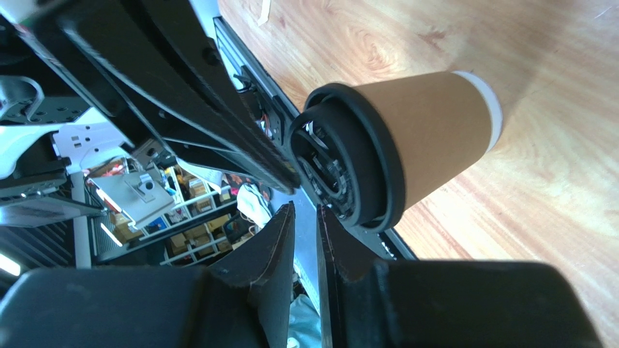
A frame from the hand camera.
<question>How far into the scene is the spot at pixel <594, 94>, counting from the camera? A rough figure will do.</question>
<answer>About 14 cm from the camera.</answer>
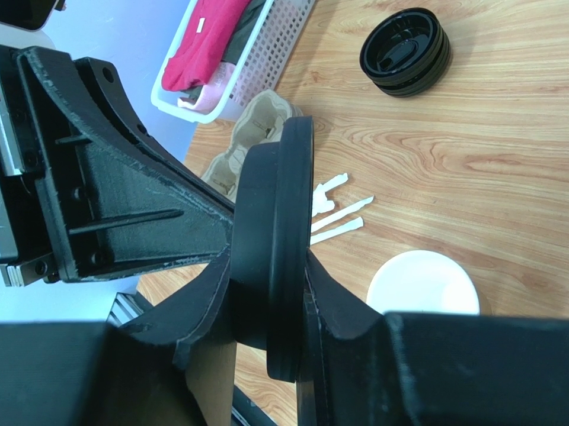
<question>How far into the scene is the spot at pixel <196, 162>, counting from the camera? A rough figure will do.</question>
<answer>About 75 cm from the camera.</answer>
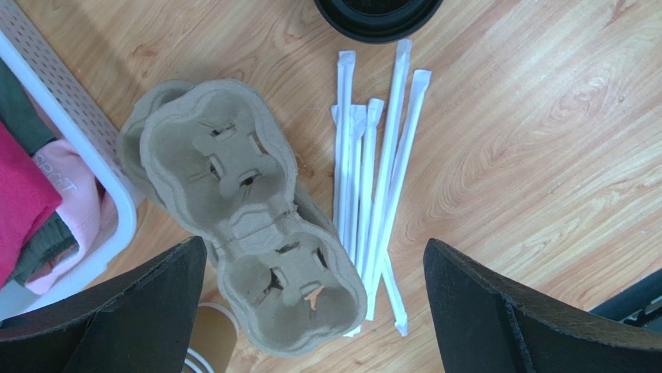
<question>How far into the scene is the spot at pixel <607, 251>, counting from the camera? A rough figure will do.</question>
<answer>About 37 cm from the camera.</answer>
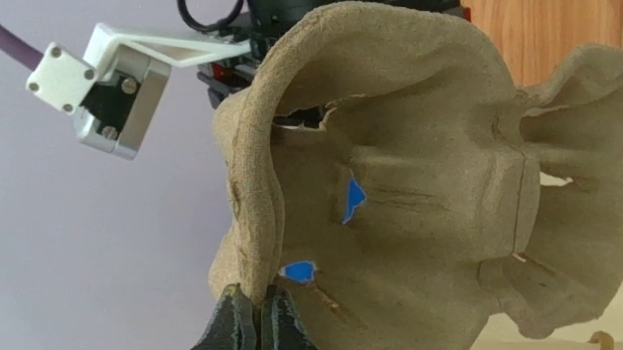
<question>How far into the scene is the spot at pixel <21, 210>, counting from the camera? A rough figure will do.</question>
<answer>About 65 cm from the camera.</answer>
